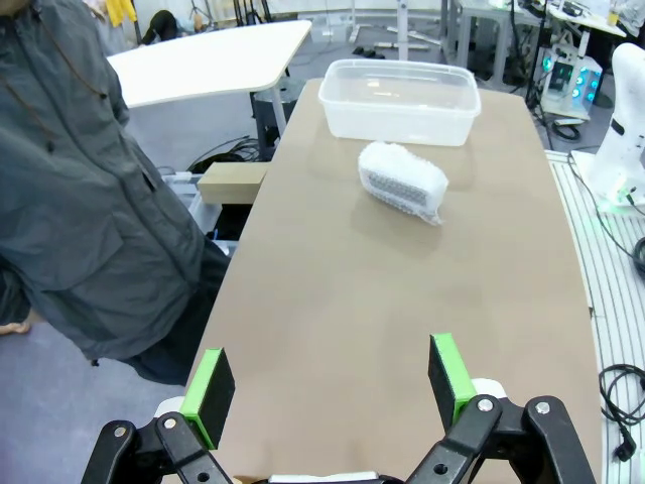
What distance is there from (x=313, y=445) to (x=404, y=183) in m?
0.411

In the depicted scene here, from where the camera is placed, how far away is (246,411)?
1.465 ft

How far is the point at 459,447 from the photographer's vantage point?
0.260 ft

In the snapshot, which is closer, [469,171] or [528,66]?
[469,171]

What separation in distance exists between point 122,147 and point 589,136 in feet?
9.187

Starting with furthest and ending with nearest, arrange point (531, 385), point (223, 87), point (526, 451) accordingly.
point (223, 87), point (531, 385), point (526, 451)

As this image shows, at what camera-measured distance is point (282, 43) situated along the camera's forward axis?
45.03 inches

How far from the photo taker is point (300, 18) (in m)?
3.407

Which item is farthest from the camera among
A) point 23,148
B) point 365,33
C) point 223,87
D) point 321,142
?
point 365,33

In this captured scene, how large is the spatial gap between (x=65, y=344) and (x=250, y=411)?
1662 millimetres

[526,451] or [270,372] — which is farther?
[270,372]

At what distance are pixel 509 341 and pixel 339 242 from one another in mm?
310

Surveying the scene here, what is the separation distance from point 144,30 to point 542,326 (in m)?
4.957

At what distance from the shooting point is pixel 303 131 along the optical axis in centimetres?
79.7

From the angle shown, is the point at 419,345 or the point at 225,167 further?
the point at 225,167

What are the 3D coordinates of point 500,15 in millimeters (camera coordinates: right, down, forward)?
(1133, -1506, 1848)

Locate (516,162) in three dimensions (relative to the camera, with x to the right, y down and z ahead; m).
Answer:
(0.402, -0.179, 0.687)

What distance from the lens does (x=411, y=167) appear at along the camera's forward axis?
1.889 feet

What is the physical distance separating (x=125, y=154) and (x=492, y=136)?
0.736 m

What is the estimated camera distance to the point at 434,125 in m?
0.677

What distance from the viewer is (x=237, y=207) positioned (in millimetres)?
1816

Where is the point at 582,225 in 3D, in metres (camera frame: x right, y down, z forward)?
(0.621, -0.055, 0.736)

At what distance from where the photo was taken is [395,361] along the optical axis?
474 mm
